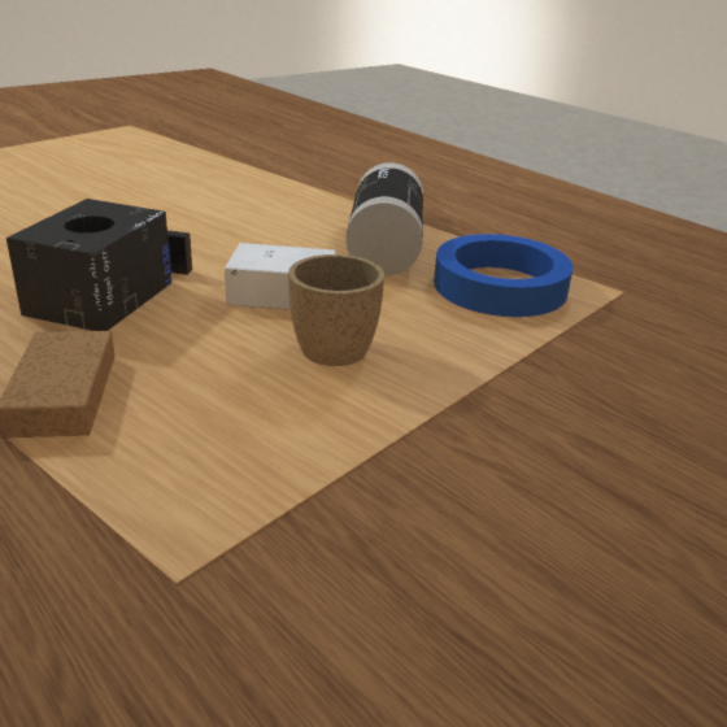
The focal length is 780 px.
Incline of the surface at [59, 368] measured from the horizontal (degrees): 0
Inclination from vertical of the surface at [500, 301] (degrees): 0
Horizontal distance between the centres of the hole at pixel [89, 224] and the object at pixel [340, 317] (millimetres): 182
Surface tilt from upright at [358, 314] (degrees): 4
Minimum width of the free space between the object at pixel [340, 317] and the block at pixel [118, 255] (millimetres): 120
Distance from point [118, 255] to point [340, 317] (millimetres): 163
